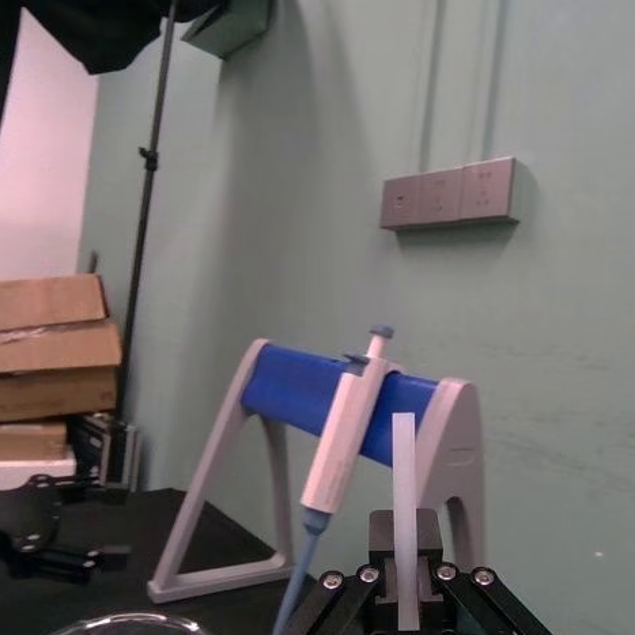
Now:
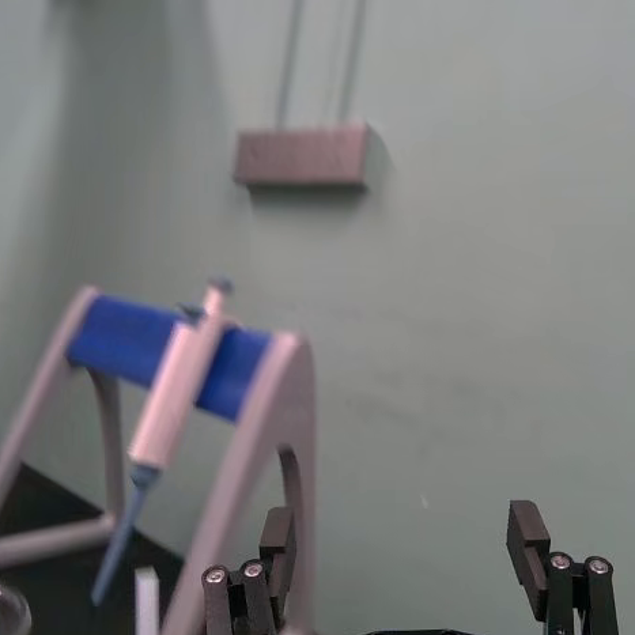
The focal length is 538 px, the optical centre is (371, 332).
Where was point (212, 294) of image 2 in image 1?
[376, 342]
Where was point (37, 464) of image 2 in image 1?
[219, 504]
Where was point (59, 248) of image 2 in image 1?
[228, 302]
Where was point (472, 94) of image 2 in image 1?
[627, 111]
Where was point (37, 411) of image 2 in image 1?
[218, 455]
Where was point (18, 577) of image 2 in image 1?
[207, 611]
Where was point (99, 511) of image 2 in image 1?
[272, 553]
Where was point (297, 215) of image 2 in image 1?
[444, 255]
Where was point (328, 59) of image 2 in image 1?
[468, 99]
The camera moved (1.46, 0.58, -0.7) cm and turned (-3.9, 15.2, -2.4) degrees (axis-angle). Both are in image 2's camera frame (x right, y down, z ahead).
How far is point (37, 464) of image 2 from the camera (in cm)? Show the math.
Match in image 1: (219, 504)
Lens distortion: small
Corrected for the turn = (219, 504) rotated by (3.9, -15.2, 2.4) degrees = (46, 472)
Disparity in x = 46 − 37 = 9 px, too small to triangulate
Depth by eye ≈ 124.6 cm
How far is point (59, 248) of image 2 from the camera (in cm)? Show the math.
Match in image 1: (228, 302)
Lens distortion: small
Corrected for the turn = (228, 302) rotated by (3.9, -15.2, 2.4) degrees = (60, 249)
Disparity in x = 60 − 59 = 1 px, too small to triangulate
Depth by eye ≈ 126.4 cm
